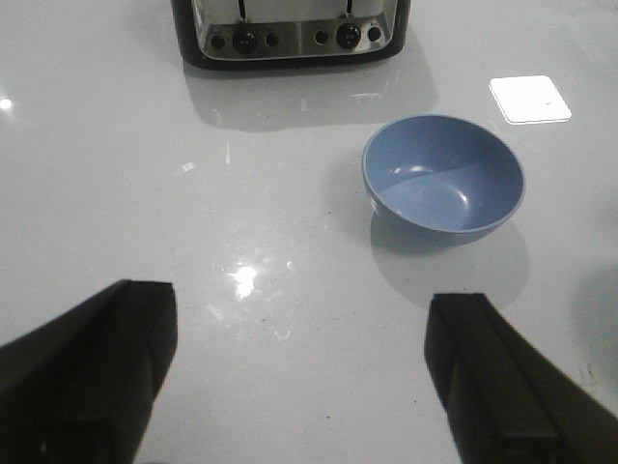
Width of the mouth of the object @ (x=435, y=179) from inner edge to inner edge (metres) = 0.129
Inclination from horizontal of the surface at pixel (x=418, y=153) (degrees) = 65
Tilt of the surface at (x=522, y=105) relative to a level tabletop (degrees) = 1
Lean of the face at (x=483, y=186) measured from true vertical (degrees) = 29
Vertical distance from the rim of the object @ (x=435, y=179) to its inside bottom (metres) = 0.054
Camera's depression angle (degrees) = 54
